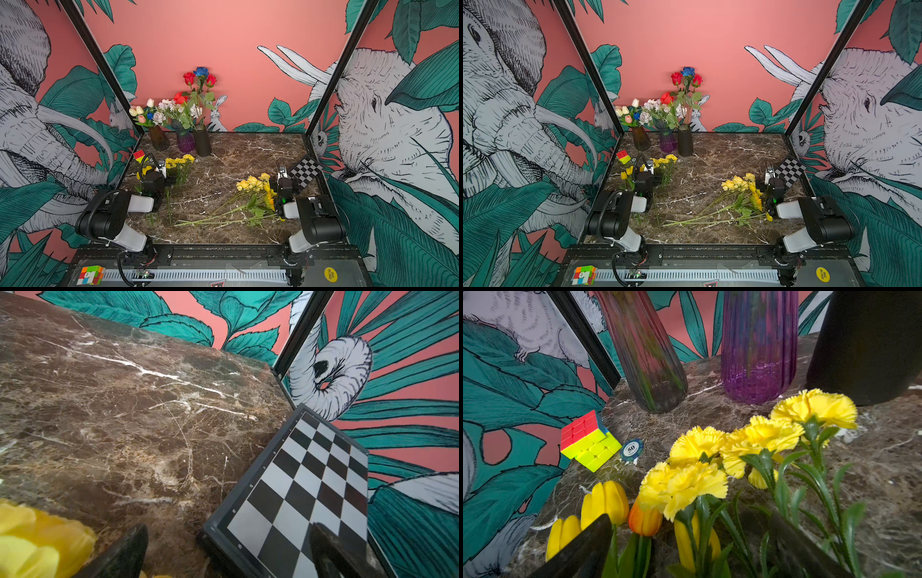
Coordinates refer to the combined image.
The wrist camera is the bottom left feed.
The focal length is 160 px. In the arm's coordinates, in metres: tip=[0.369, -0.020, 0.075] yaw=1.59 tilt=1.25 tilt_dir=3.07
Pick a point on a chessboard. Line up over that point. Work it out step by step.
Chessboard: at (310, 477)
Going straight down, the gripper lands at: (217, 541)
Offset right in the image ≈ 0.103 m
Offset up in the image ≈ 0.067 m
Image right, in the arm's axes = (cos(yaw), sin(yaw)) = (cos(1.59), sin(1.59)) = (-0.019, 1.000)
Image up, in the arm's axes = (-sin(yaw), cos(yaw)) = (-1.000, -0.019)
Move = offset right * image right + offset up * image up = 0.103 * (-0.019, 1.000) + 0.067 * (-1.000, -0.019) = (-0.069, 0.102) m
Target = tip + move = (0.369, -0.020) + (-0.069, 0.102) = (0.300, 0.082) m
Distance to move = sqrt((-0.069)^2 + 0.102^2) = 0.123 m
Lined up already (within 0.02 m)? 0.123 >= 0.02, so no
